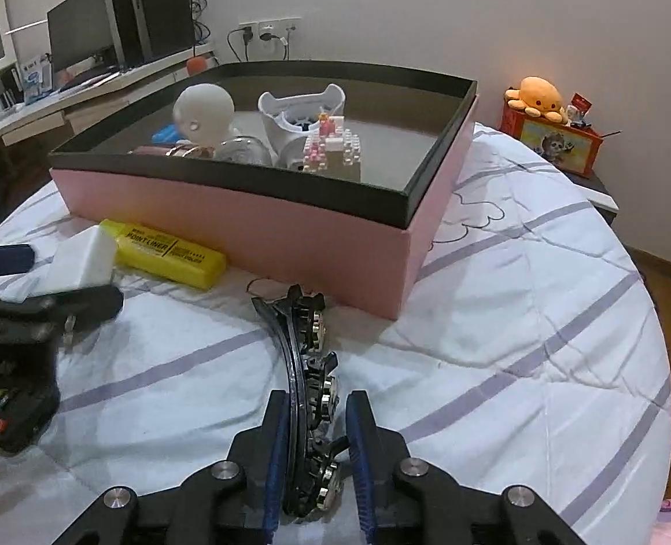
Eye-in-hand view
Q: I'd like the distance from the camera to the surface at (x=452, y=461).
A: 0.10 metres
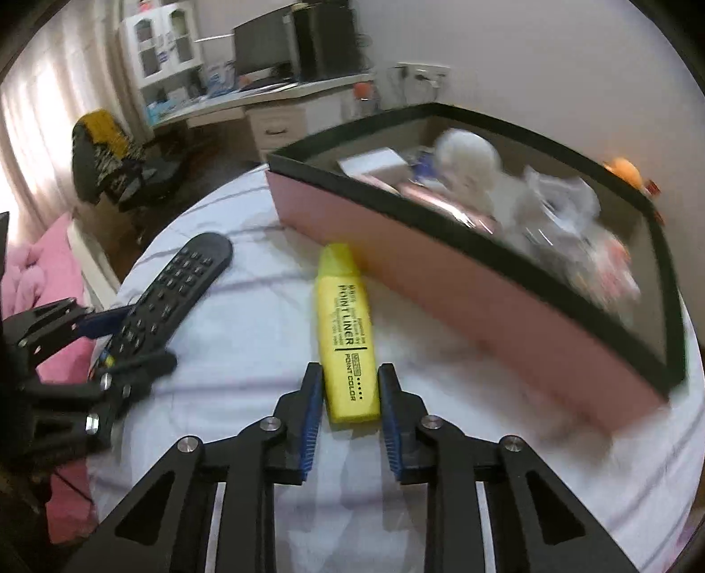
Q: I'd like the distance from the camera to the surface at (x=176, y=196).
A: 1.76 metres
